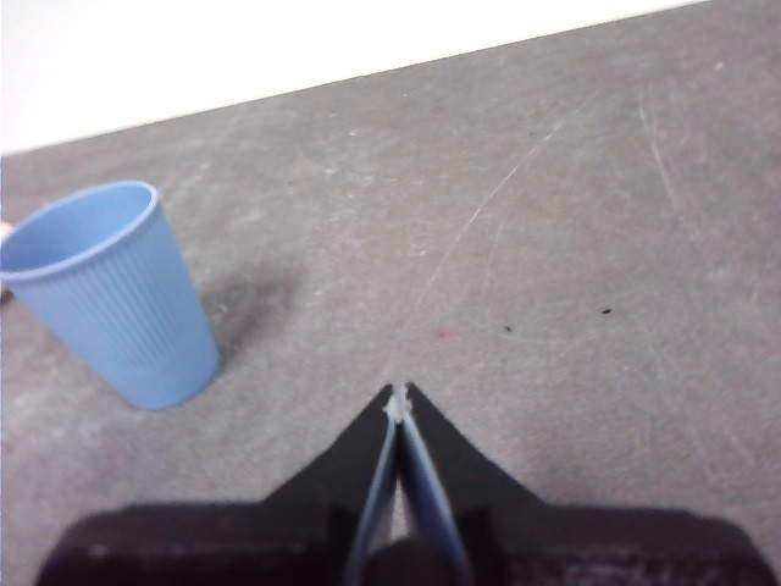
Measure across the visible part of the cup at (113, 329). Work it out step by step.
Actual span ≈ 12.0 cm
Opposite edges: (63, 198), (144, 408)
Apparent span = √((144 - 63)² + (408 - 198)²) = 225 px
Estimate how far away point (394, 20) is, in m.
0.679
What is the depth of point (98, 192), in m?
0.293
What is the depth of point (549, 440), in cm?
23.9
